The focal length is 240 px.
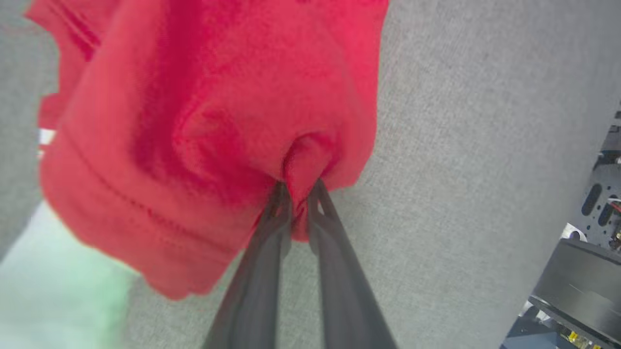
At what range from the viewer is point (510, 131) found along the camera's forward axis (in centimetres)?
14.2

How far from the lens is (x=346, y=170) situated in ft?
0.420

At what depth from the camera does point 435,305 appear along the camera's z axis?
0.148m

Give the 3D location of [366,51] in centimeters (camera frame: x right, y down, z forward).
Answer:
(3.0, -6.1, 12.3)

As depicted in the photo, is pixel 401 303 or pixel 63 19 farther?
pixel 401 303

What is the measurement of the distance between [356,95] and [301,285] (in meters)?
0.109

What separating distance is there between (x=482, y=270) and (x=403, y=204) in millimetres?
78

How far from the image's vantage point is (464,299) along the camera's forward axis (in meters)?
0.152

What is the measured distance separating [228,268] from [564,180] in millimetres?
227

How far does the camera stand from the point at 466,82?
0.134 metres

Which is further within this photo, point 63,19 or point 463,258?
point 463,258

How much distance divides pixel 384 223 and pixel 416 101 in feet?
0.234

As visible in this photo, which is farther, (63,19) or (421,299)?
(421,299)

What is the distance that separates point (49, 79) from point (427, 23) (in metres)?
0.207

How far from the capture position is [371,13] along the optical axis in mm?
120

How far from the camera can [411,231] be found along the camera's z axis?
0.457 ft

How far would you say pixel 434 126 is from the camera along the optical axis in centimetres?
13.4

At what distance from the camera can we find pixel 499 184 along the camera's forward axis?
14.6cm

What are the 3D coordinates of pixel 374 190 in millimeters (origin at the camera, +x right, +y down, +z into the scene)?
(37, 13, 133)

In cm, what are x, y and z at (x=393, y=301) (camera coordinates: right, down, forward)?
(5.1, 8.2, 14.3)

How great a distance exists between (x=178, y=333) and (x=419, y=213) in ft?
0.506
